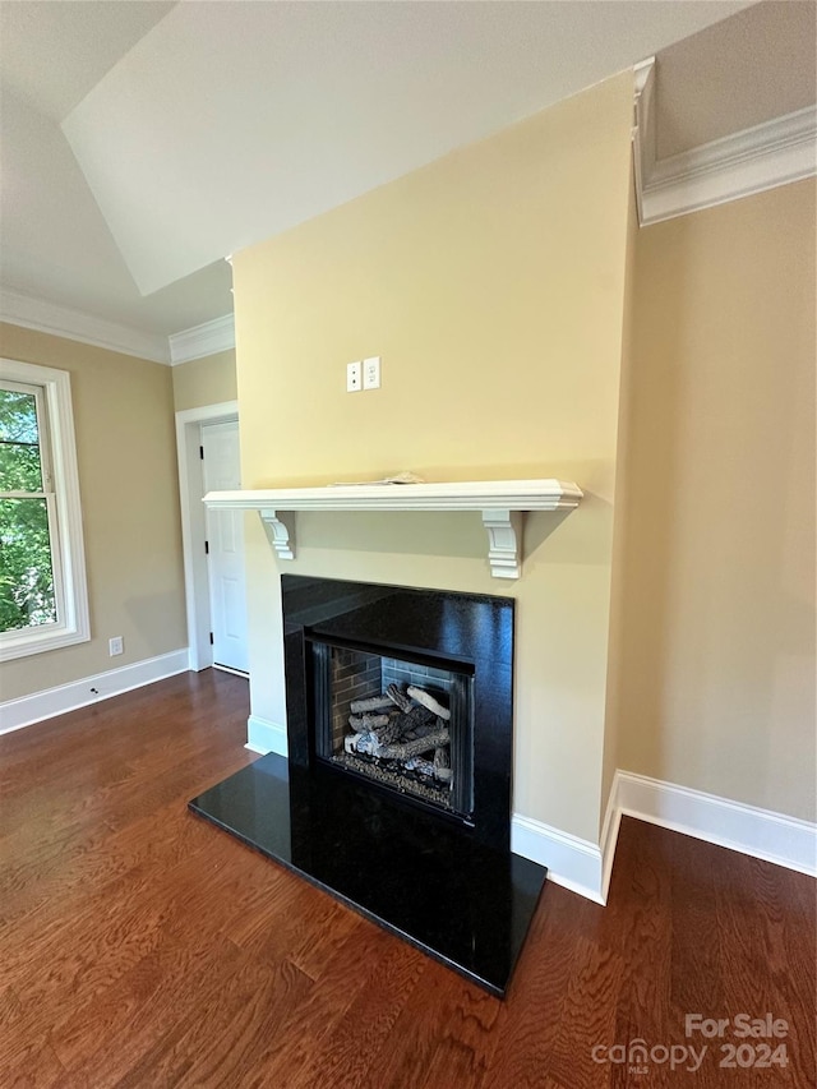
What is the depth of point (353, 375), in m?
1.775
